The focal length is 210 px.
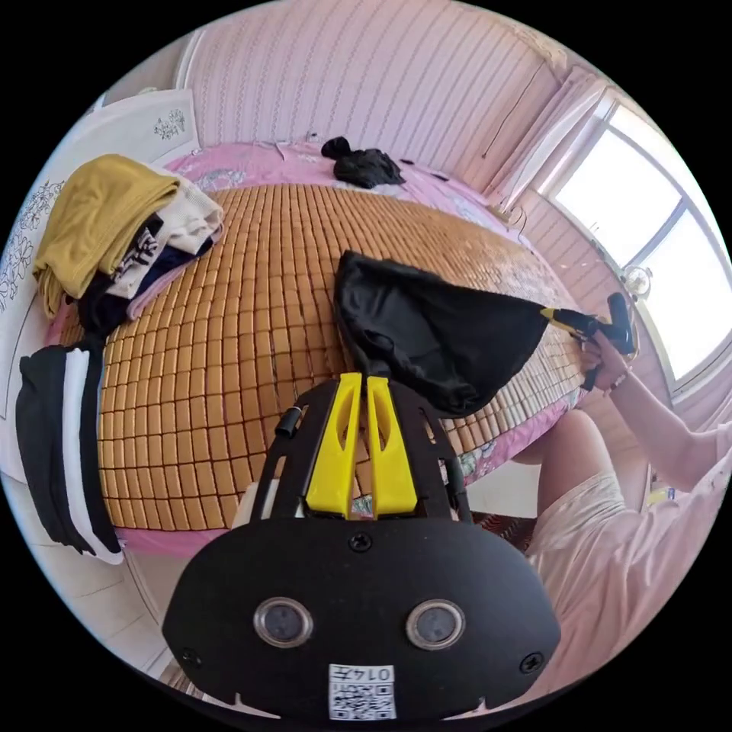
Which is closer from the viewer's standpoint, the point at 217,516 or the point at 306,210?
the point at 217,516

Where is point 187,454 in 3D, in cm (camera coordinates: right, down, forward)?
(-22.6, 10.1, 19.9)

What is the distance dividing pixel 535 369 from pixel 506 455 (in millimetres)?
260

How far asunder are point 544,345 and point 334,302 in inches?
25.31

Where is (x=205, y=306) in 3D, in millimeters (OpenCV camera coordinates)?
(-268, -109, 281)

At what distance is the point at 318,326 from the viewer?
0.321m

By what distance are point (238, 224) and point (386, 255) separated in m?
0.371

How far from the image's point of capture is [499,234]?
909 millimetres

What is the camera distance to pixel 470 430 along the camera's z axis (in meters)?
0.328

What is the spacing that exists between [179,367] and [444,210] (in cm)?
109.9

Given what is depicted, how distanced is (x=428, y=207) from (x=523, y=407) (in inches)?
33.46

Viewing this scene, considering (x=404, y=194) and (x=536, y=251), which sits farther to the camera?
(x=536, y=251)

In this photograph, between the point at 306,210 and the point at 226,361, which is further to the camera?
the point at 306,210

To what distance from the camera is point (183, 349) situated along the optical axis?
24.5 cm

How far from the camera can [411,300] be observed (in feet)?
1.191

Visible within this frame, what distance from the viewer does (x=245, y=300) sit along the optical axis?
305 millimetres

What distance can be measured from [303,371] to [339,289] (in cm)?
15.4

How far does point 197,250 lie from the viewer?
0.855ft

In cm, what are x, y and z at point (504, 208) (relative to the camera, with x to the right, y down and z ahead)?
(99.1, -120.5, 109.6)

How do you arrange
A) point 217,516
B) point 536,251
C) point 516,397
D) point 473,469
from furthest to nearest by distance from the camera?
1. point 536,251
2. point 516,397
3. point 473,469
4. point 217,516

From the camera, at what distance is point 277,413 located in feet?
0.834

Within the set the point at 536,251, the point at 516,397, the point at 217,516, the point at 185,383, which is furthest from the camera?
the point at 536,251

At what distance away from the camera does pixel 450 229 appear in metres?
0.672
